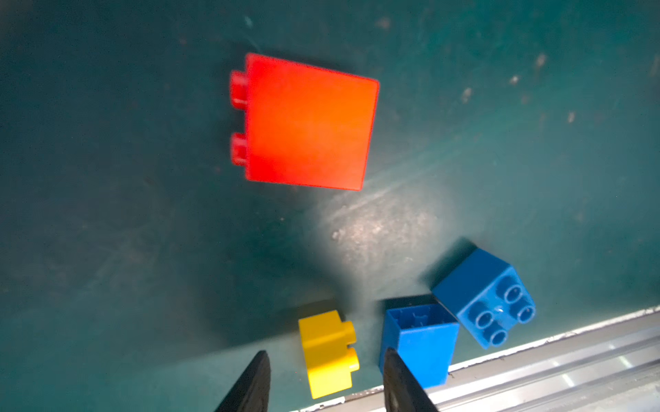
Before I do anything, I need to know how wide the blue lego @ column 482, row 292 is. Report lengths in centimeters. 3.3 cm
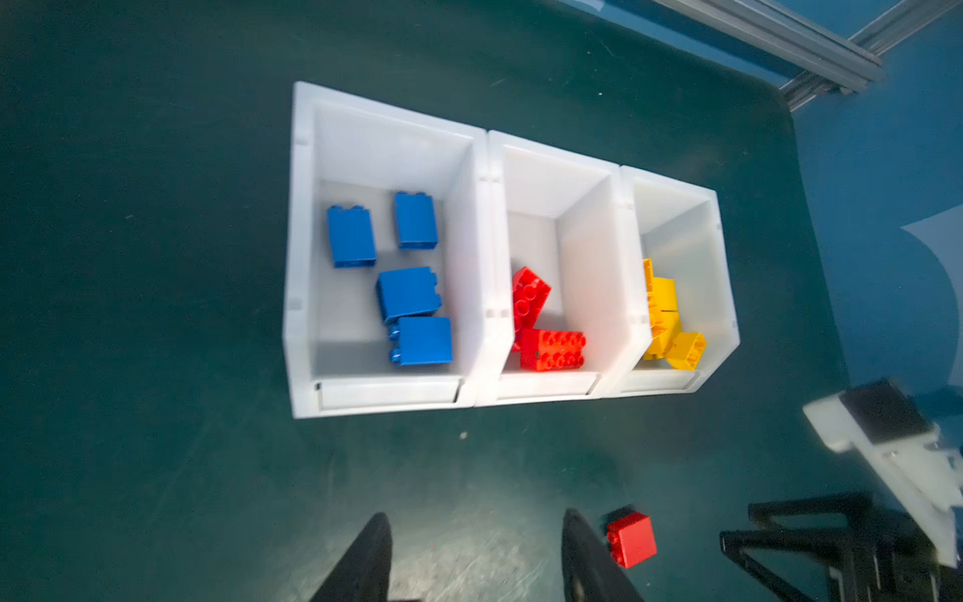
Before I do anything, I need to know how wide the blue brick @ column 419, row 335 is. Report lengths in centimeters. 4.1 cm
